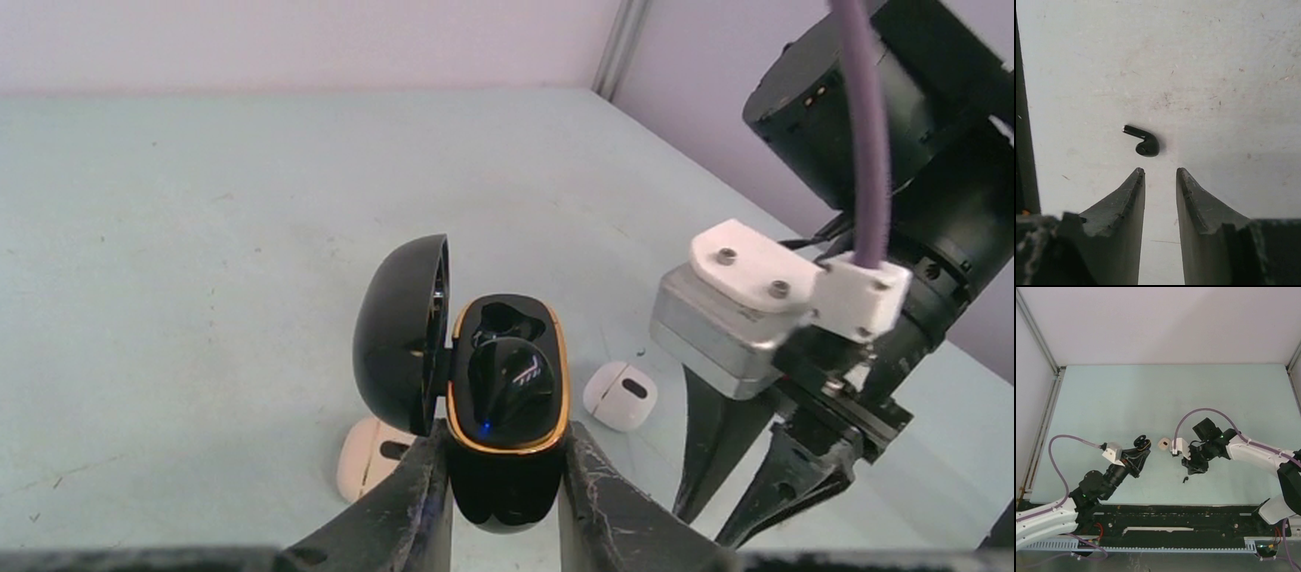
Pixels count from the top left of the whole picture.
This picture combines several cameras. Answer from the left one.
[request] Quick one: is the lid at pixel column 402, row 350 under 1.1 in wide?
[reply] yes
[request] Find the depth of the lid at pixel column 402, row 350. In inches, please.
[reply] 4.2 in
